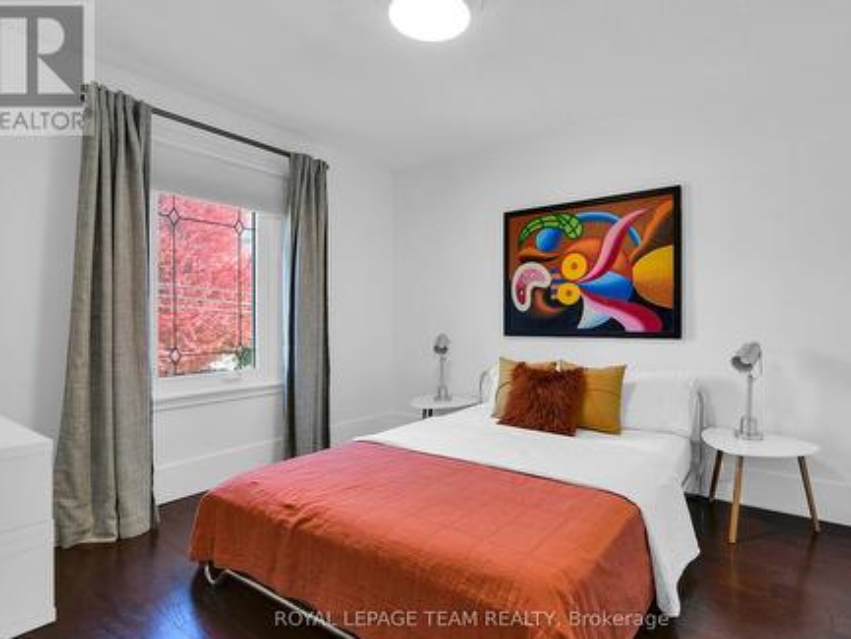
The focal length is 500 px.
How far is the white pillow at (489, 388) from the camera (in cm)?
362.7
